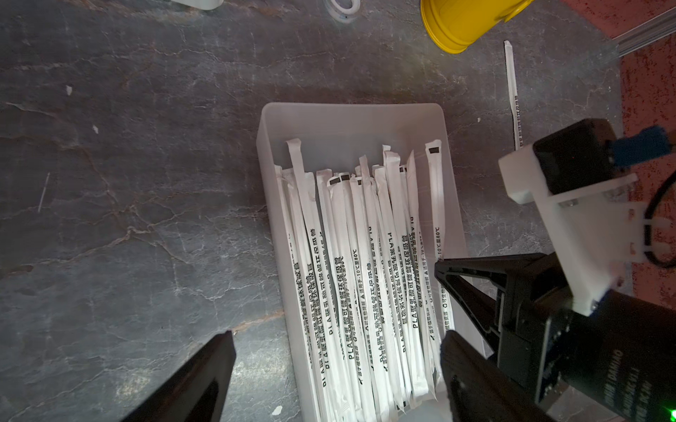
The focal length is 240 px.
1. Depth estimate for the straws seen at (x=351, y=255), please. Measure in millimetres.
234mm
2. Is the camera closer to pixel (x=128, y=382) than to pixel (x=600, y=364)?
no
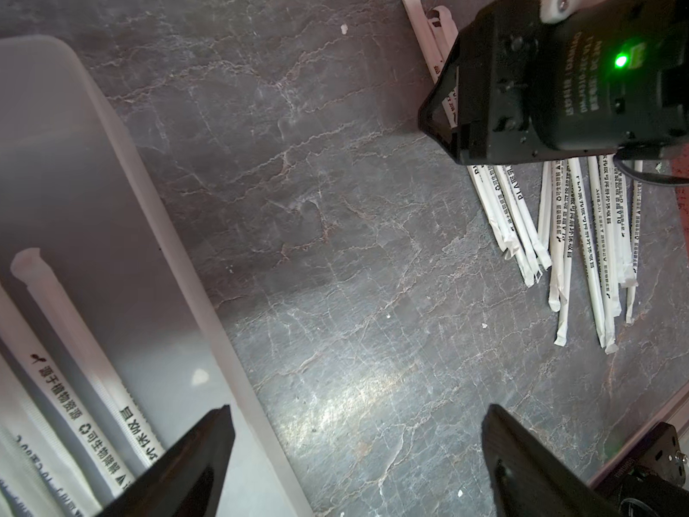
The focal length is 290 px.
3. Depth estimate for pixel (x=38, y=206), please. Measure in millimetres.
147mm
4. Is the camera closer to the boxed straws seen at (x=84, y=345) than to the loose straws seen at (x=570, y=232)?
yes
